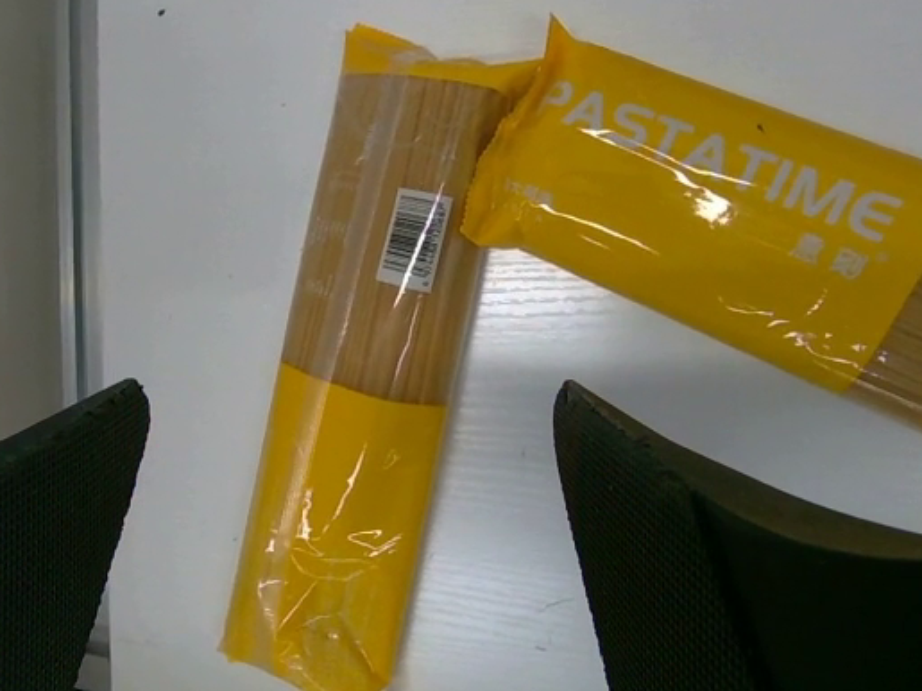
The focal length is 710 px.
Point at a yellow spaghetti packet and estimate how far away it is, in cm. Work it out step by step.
Pixel: (781, 233)
Endpoints: (698, 328), (781, 112)
Size in the image = sqrt((781 - 698)^2 + (328 - 112)^2) = 231 px
Actual size: about 8.2 cm
Depth = focal length * actual size / size in the image = 710 * 8.2 / 231 = 25.2 cm
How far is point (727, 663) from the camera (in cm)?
7.4
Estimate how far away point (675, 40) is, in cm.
27.7
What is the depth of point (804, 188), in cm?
23.9
